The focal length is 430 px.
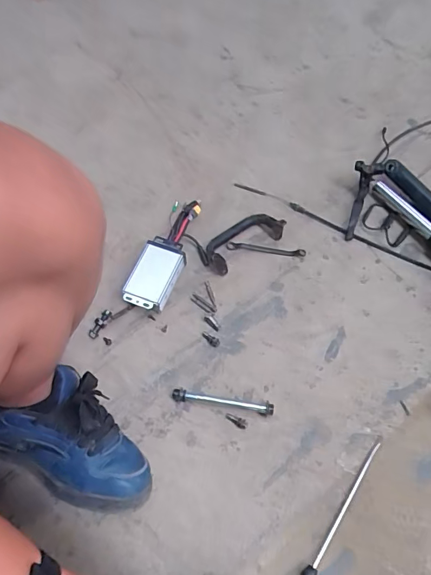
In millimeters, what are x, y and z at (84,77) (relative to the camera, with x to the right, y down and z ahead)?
(-291, -467, 959)

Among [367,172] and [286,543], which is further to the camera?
[367,172]

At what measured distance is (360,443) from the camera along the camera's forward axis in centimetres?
62.6

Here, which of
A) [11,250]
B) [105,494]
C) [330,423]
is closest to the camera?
[11,250]

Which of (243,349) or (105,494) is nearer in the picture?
(105,494)

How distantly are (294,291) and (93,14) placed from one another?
2.695 ft

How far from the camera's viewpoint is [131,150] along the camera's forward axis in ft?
2.791

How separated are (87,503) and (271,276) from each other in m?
0.439

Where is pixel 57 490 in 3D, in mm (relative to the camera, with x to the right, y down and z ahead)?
(-191, 246, 522)

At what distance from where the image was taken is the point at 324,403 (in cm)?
65.3

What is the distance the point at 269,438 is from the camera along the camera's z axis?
2.059 feet

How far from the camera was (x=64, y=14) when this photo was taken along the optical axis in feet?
3.390

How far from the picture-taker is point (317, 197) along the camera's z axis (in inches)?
32.08

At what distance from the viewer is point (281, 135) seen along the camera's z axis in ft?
2.971

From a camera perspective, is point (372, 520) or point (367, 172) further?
point (367, 172)

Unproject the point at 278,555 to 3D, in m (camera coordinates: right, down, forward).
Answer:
(0.082, 0.347, 0.560)

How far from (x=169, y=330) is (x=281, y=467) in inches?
10.39

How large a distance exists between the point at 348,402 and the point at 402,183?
1.368 feet

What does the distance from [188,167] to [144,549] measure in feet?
2.095

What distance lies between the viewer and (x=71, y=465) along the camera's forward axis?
20.47 inches

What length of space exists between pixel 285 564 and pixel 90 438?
299mm

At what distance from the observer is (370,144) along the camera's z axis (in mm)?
846

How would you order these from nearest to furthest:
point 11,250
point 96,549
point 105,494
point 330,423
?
point 11,250, point 105,494, point 96,549, point 330,423
